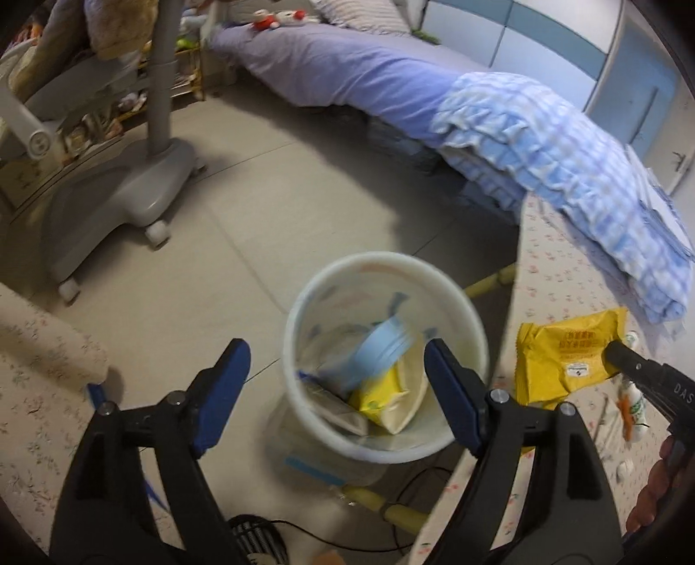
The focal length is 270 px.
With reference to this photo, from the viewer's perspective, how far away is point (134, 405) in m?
0.37

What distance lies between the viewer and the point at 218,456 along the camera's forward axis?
0.36 metres

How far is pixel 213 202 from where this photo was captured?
2.214 ft

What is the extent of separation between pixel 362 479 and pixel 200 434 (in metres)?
0.33

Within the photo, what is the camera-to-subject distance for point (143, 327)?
1.519ft

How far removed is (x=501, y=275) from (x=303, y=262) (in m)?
0.43

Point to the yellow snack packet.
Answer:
(564,360)

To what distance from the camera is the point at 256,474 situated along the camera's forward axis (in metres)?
0.36

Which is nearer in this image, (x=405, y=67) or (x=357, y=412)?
(x=357, y=412)

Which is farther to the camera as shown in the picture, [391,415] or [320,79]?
[320,79]

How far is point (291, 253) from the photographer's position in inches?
24.30

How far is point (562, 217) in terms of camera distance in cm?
34.1

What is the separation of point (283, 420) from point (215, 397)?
290 millimetres

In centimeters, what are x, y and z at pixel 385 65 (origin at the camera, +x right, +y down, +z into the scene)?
(12.7, -54.5, 53.6)

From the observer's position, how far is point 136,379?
401mm

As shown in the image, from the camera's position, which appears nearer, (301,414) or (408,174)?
(301,414)

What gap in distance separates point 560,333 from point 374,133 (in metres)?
0.88

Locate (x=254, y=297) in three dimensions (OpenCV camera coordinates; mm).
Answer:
(-174, 51, 544)

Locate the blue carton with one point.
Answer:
(382,354)
